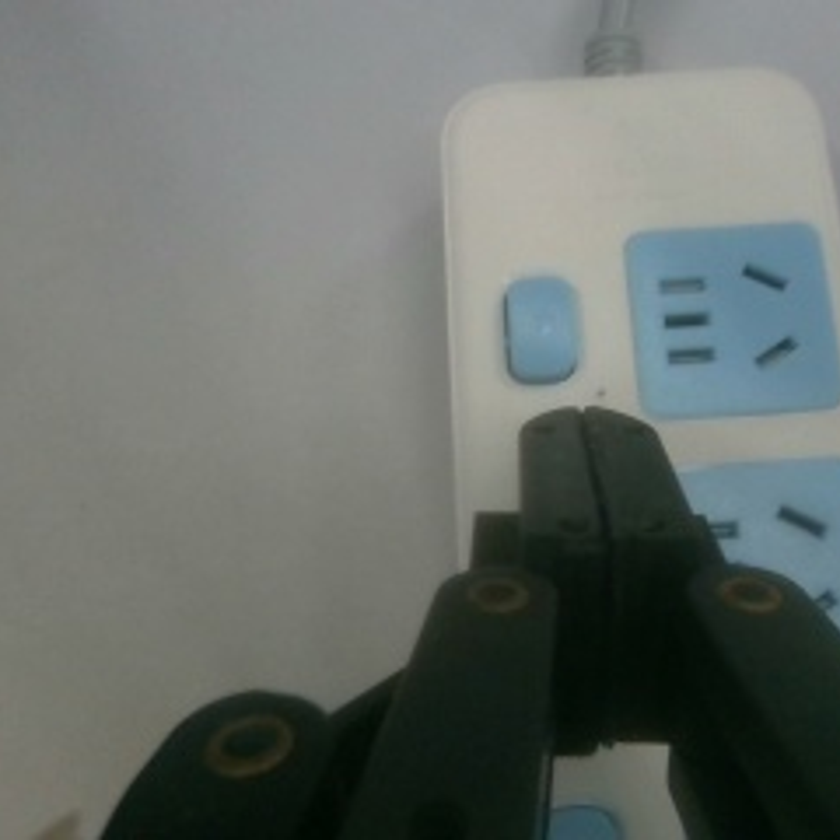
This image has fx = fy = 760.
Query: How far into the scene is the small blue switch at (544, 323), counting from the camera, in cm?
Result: About 13.0 cm
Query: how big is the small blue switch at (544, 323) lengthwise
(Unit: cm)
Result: About 1.9 cm
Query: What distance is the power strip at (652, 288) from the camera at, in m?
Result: About 0.132 m
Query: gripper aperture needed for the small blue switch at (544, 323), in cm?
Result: About 1.2 cm
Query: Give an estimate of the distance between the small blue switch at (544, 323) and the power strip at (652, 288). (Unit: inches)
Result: About 0.8 in
